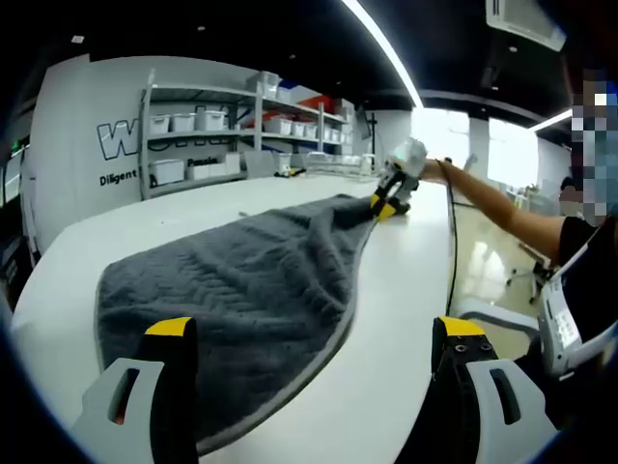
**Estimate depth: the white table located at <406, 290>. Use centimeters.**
21.4

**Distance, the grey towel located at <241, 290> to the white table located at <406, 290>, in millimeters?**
184

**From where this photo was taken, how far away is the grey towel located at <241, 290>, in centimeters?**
20.3

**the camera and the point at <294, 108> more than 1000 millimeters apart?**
yes

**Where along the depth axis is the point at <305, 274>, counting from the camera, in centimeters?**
23.0

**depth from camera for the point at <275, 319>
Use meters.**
0.163

